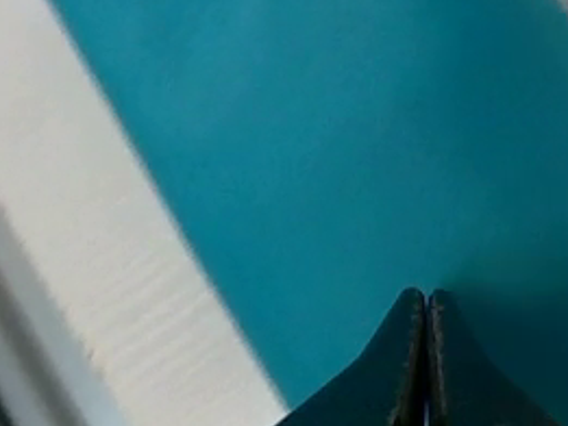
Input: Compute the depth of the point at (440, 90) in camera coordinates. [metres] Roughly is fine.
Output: approximately 0.17 m
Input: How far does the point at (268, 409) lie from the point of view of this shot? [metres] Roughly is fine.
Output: approximately 0.21 m
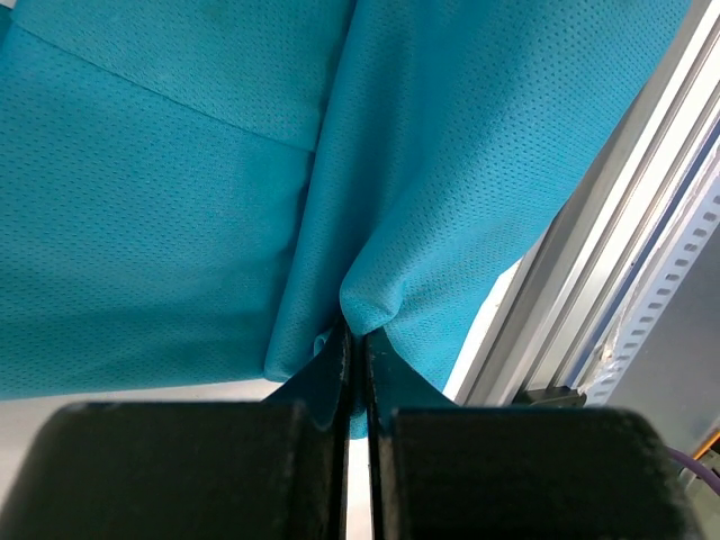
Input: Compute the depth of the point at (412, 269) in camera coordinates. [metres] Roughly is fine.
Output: approximately 0.12 m
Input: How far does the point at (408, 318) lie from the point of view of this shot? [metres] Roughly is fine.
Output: approximately 0.13 m
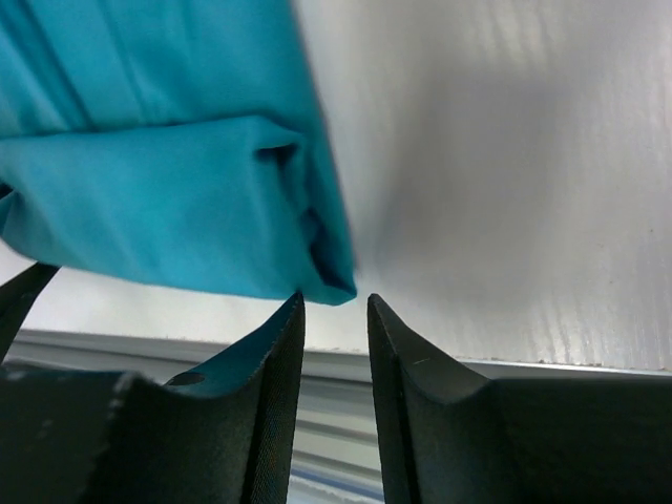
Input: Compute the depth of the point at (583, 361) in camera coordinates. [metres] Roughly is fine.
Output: approximately 0.14 m
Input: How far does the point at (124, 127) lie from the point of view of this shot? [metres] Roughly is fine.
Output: approximately 0.18 m
